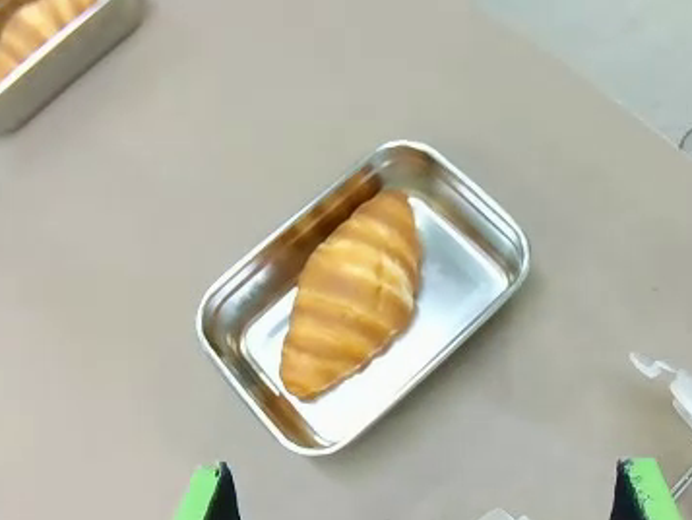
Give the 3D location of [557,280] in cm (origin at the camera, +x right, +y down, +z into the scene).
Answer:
(13.6, 1.3, 44.1)

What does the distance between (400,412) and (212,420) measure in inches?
4.83

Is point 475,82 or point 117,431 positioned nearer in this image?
point 117,431

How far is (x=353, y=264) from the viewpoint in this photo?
420 millimetres

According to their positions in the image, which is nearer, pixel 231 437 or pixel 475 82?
pixel 231 437

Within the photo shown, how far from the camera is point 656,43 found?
1523 millimetres

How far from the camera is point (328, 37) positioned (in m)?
0.54

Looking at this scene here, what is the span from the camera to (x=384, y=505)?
408 millimetres

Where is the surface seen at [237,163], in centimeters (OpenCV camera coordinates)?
(-8.0, -7.1, 51.3)

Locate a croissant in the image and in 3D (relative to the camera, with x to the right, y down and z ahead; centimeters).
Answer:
(28, 28), at (-28.3, -20.4, 55.8)

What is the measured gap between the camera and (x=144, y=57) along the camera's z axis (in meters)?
0.57

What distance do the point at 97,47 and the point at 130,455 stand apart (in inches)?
13.37

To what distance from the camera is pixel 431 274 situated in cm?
45.6

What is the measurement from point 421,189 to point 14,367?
32.7 cm

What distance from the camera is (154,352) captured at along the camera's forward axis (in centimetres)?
47.0

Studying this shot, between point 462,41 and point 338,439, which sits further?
point 462,41

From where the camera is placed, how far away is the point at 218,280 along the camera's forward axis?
0.48m

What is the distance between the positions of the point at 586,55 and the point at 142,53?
1256mm
